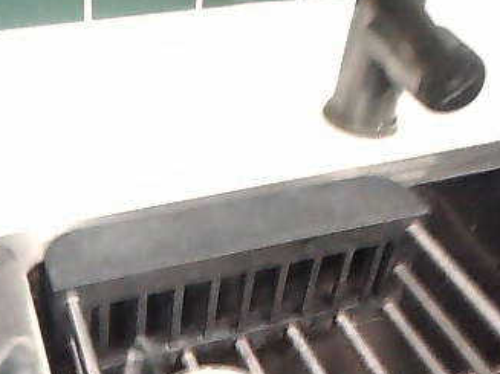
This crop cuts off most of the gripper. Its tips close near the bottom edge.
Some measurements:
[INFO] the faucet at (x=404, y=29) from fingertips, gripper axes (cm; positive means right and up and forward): (14.6, -7.6, 28.7)
